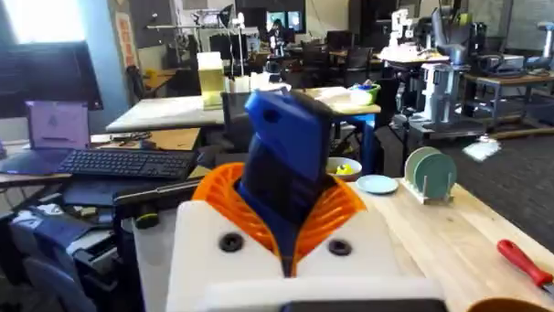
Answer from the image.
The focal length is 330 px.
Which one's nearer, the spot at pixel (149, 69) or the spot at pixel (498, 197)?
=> spot at pixel (498, 197)
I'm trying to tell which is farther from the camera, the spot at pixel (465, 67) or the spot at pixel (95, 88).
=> spot at pixel (465, 67)
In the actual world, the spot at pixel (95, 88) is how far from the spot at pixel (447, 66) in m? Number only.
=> 3.37
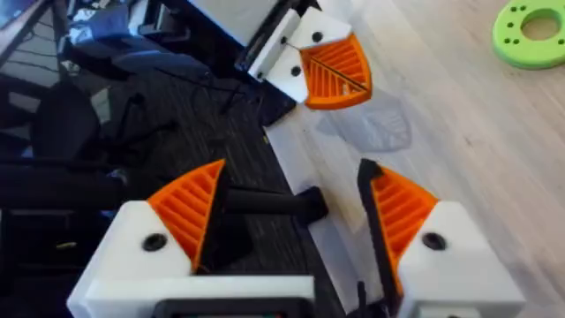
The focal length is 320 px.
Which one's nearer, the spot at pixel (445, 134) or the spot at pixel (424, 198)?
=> spot at pixel (424, 198)
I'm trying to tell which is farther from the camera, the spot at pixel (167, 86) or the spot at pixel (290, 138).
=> spot at pixel (167, 86)
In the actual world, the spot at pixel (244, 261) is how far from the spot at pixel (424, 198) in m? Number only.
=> 1.50
